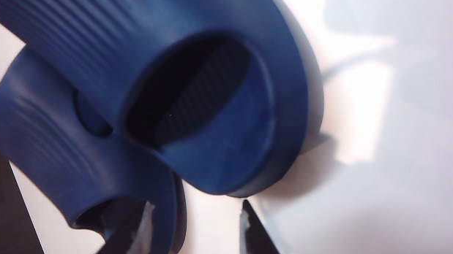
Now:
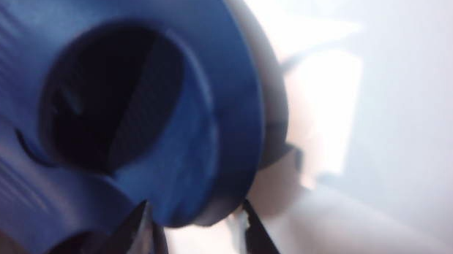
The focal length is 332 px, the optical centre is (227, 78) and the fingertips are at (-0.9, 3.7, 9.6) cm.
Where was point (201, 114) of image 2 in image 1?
[260, 107]
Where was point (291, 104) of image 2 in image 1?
[329, 102]
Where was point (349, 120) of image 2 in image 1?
[379, 119]
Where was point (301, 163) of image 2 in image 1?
[334, 151]
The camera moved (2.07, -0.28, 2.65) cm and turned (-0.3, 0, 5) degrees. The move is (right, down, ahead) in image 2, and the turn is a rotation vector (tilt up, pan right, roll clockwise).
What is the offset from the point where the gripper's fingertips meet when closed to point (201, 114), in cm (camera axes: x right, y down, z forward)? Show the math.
Match in image 1: (260, 107)
Lens distortion: small
Without the rotation = (260, 107) rotated by (0.3, 0, -5) degrees = (262, 102)
Disparity in x = 262 - 201 = 61 px
Pixels from centre = 262 - 227 = 35 px
Depth = (focal length · move right - pixels from centre · move ahead) / disparity = (332 · 2.07 - 35 · 2.65) / 61 = (687.24 - 92.75) / 61 = 594.49 / 61 = 9.7 cm
Right of the camera = (x - centre x) · depth / focal length = (201 - 227) · 9.7 / 332 = -0.8 cm
Down from the camera = (y - centre y) · depth / focal length = (114 - 78) · 9.7 / 332 = 1.1 cm
Offset = (right, down, depth) - fingertips = (-0.8, 1.1, 9.7) - (-0.9, 3.7, 9.6) = (0.1, -2.6, 0.1) cm
Between the fingers? no
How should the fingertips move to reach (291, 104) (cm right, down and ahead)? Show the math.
Match in image 1: (329, 102)
Lens distortion: small
Without the rotation = (329, 102) rotated by (0.3, 0, -5) degrees = (331, 91)
Disparity in x = 331 - 291 = 40 px
Pixels from centre = 331 - 227 = 104 px
Depth = (focal length · move right - pixels from centre · move ahead) / disparity = (332 · 2.07 - 104 · 2.65) / 40 = (687.24 - 275.6) / 40 = 411.64 / 40 = 10.3 cm
Right of the camera = (x - centre x) · depth / focal length = (291 - 227) · 10.3 / 332 = 2.0 cm
Down from the camera = (y - centre y) · depth / focal length = (104 - 78) · 10.3 / 332 = 0.8 cm
Offset = (right, down, depth) - fingertips = (2.0, 0.8, 10.3) - (-0.9, 3.7, 9.6) = (2.9, -2.9, 0.7) cm
Between the fingers? no
